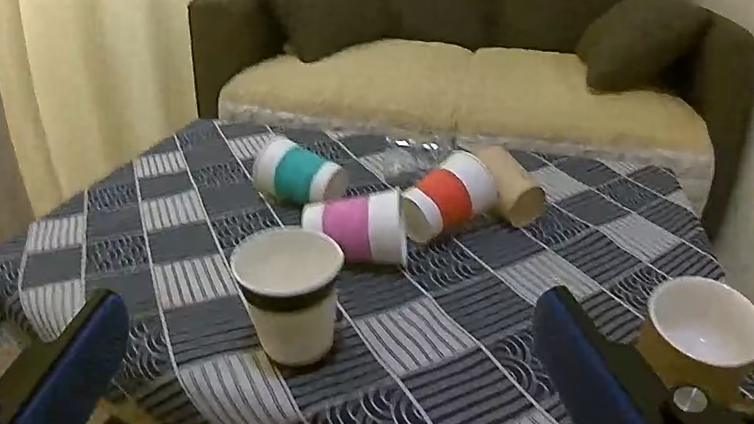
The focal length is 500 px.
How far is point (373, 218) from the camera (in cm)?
45.0
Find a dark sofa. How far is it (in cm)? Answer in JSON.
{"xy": [465, 38], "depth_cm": 146.8}
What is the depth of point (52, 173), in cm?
106.8
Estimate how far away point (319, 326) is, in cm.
33.9
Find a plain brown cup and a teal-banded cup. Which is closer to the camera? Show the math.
Plain brown cup: pixel (510, 184), depth ≈ 50.9 cm
Teal-banded cup: pixel (298, 170), depth ≈ 56.5 cm
Compare the depths: 50.9 < 56.5
Closer: plain brown cup
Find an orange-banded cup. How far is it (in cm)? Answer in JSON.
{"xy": [450, 196], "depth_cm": 49.7}
